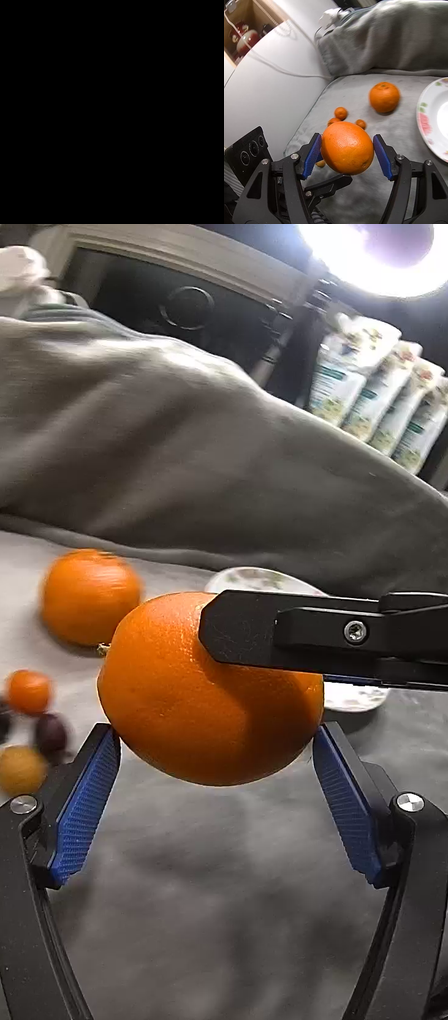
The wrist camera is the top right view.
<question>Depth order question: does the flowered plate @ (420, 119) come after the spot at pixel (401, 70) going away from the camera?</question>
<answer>No</answer>
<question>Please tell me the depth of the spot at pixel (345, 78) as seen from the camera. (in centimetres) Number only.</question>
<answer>43.3</answer>
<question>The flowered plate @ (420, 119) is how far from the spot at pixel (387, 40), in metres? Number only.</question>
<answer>0.204</answer>
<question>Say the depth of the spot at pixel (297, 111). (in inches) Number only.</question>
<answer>17.5</answer>
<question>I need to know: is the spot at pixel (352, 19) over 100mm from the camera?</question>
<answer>Yes</answer>
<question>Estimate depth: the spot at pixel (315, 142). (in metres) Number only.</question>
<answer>0.103</answer>
